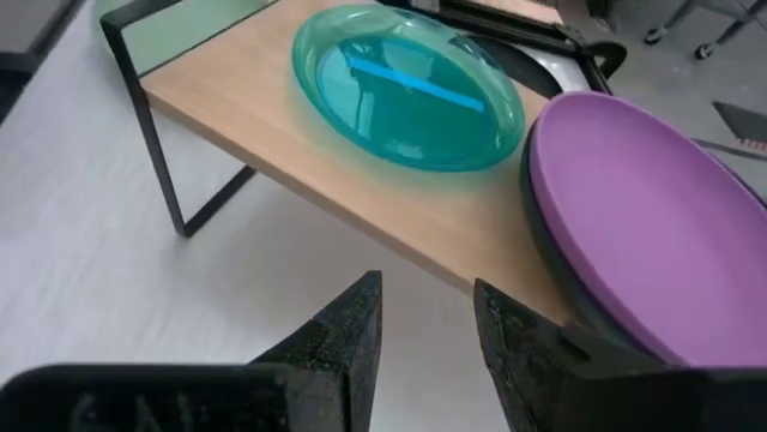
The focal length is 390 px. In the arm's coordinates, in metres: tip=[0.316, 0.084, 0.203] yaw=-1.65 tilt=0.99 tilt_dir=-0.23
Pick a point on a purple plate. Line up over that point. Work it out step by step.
Purple plate: at (656, 221)
Spot straight below the gripper: (332, 406)
Gap right in the image: about 0.170 m
Gap up in the image: about 0.086 m
Image right, in the arm's axes = (cos(yaw), sin(yaw)) = (cos(-1.65), sin(-1.65)) = (-0.079, -0.997)
Image up, in the arm's axes = (-sin(yaw), cos(yaw)) = (0.997, -0.079)
Move = gap right * image right + gap up * image up = 0.170 * (-0.079, -0.997) + 0.086 * (0.997, -0.079) = (0.072, -0.176) m
Target = tip + move = (0.316, 0.084) + (0.072, -0.176) = (0.388, -0.092) m
Length of the move = sqrt(0.072^2 + (-0.176)^2) = 0.190 m
Already lined up (within 0.02 m)? 0.190 >= 0.02, so no
